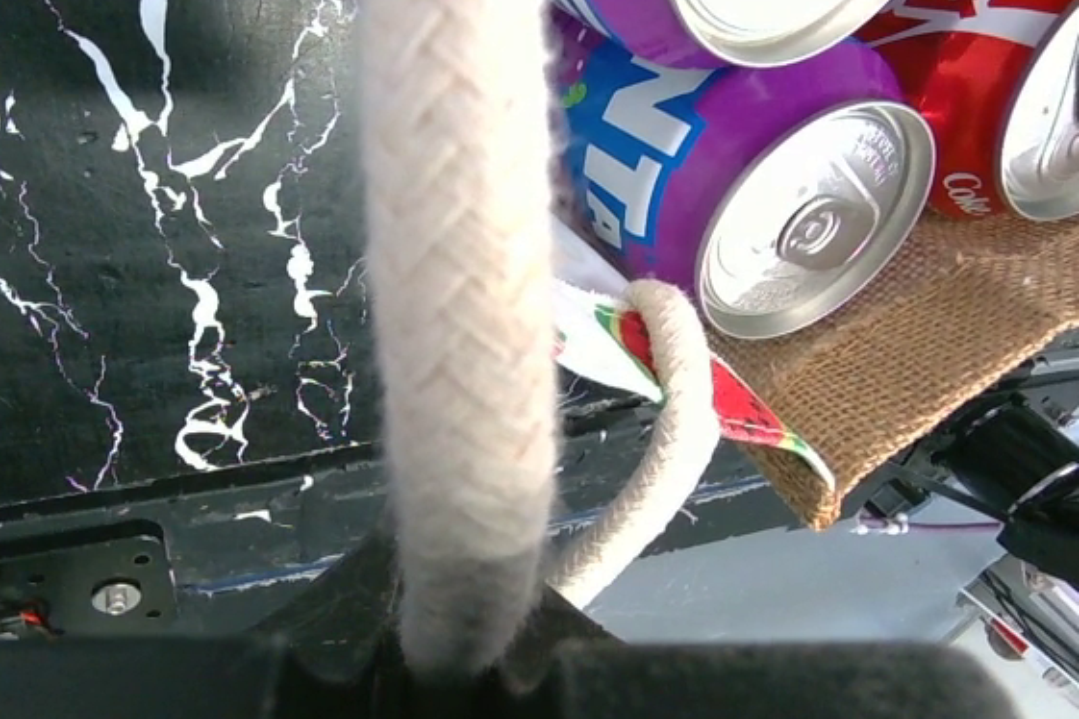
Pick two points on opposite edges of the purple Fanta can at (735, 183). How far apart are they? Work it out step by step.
Physical span ≈ 7.5 cm
Edge pixels: (569, 169), (923, 200)
Span in the image = √((923 − 569)² + (200 − 169)²) = 355 px
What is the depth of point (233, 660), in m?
0.033
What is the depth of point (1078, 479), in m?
0.445
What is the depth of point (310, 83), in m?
0.214
